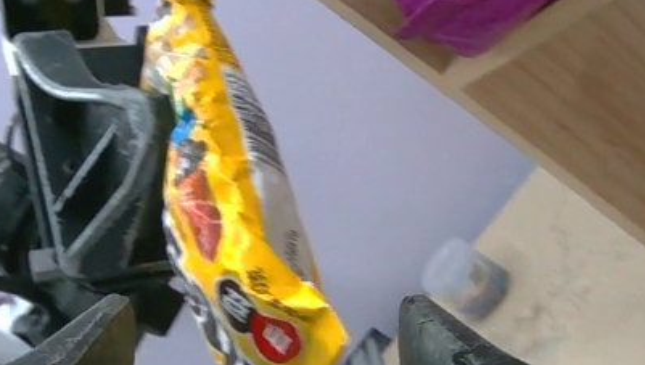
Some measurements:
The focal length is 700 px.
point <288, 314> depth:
13.4 cm.
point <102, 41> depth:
30.6 cm.
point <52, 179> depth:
23.9 cm.
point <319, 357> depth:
13.3 cm.
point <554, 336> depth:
54.2 cm.
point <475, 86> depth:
42.5 cm.
